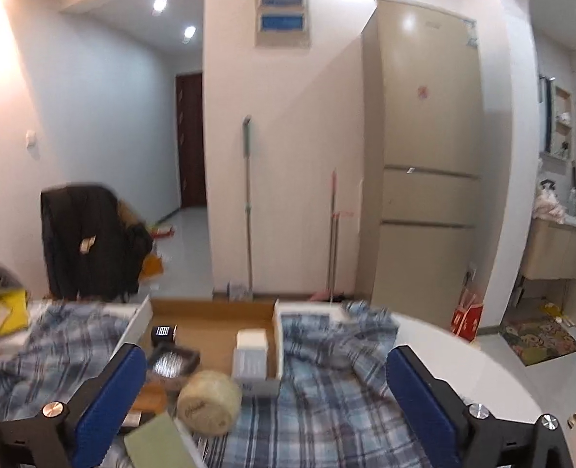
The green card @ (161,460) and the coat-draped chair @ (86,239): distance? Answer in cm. About 145.5 cm.
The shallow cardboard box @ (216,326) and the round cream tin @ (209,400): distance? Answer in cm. About 22.7 cm.
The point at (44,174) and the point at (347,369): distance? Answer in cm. About 230.1 cm.
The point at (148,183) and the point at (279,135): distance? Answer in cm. About 237.3 cm.
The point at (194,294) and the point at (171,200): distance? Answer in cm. About 249.5 cm.
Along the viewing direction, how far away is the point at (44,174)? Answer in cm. About 160.3 cm.
